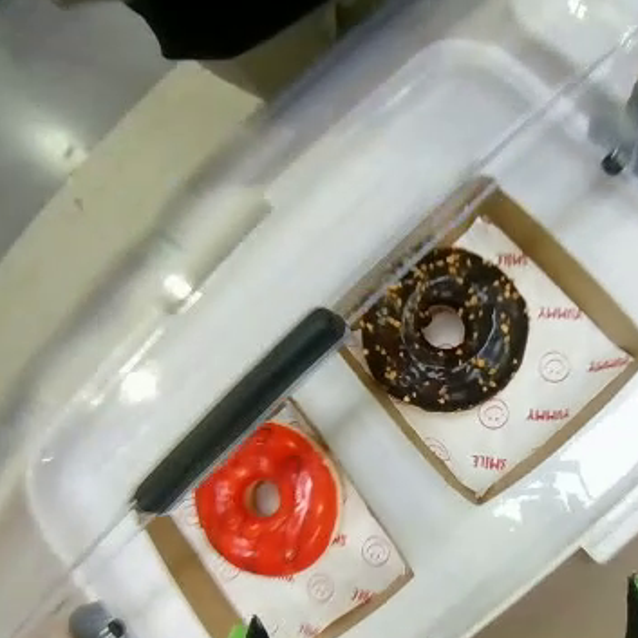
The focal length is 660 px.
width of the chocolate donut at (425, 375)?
Around 9.4 cm
